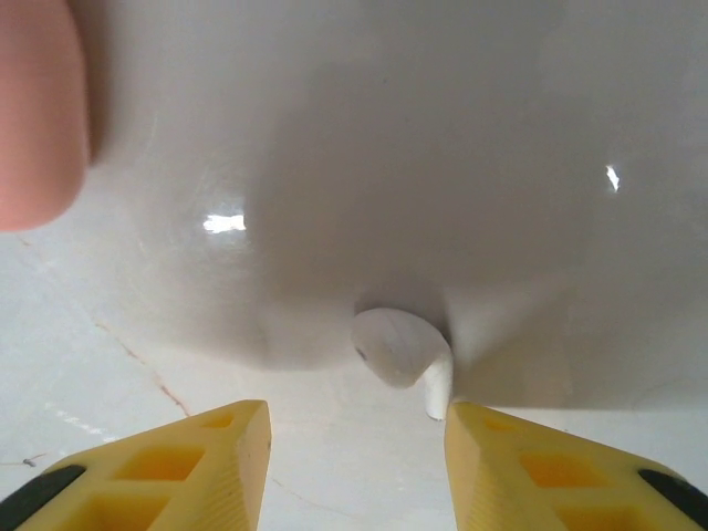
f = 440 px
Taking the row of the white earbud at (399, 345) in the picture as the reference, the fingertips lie below it.
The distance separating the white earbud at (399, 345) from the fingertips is 0.024 m.
